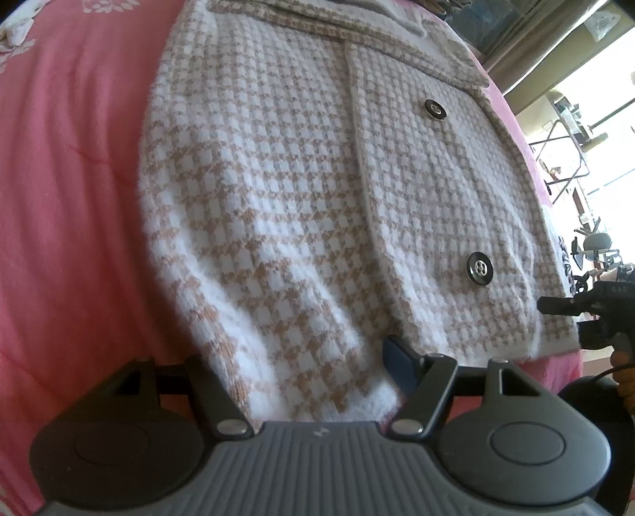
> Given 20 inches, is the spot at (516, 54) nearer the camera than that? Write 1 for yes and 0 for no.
0
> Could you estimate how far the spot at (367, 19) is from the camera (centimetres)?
Roughly 25.1 centimetres from the viewpoint.
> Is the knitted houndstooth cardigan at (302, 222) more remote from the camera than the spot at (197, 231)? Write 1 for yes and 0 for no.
1
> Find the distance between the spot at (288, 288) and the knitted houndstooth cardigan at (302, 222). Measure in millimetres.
That's roughly 45 millimetres.
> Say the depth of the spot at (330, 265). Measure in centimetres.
I'd say 17.2 centimetres.
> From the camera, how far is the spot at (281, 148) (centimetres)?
Roughly 18.0 centimetres.
